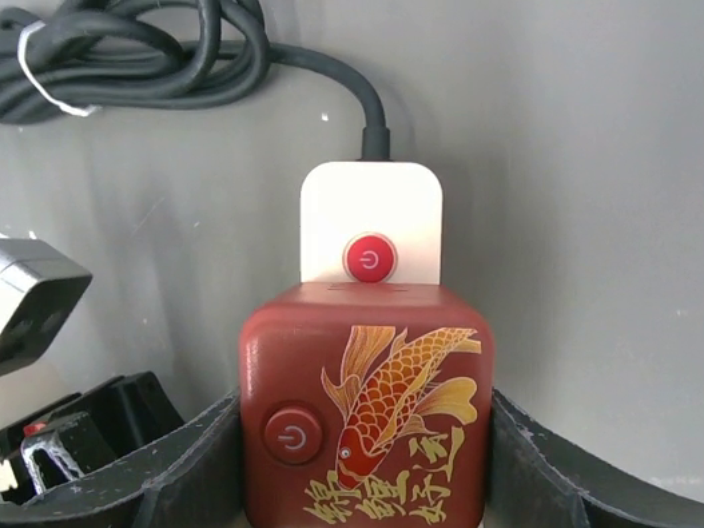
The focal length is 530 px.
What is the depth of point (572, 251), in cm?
18.1
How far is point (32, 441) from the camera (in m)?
0.15
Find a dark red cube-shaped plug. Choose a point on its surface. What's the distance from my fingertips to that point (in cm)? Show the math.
Where the fingertips would meet: pixel (368, 395), depth ≈ 14.9 cm
Dark red cube-shaped plug: pixel (365, 378), depth ≈ 11.4 cm
Ahead = object depth - fingertip depth = 11.4 - 14.9 = -3.5 cm
Right of the fingertips ≈ 0.0 cm
Down from the fingertips ≈ -0.8 cm
Total distance = sqrt(ahead^2 + right^2 + down^2) = sqrt((-3.5)^2 + 0.0^2 + (-0.8)^2) = 3.6 cm
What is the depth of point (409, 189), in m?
0.16
